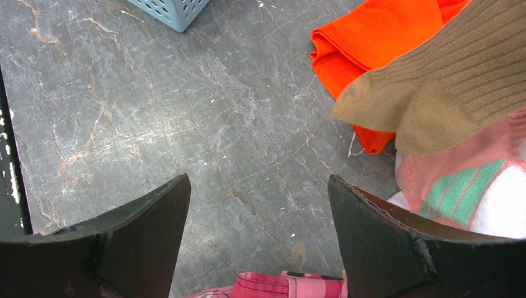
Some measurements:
If you want to line up with the orange garment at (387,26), is it a left or a right move?
right

If you want to line up with the brown ribbed sock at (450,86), is it a left or a right move?
right

If you want to line up with the blue basket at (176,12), is it a left or a right move?
left

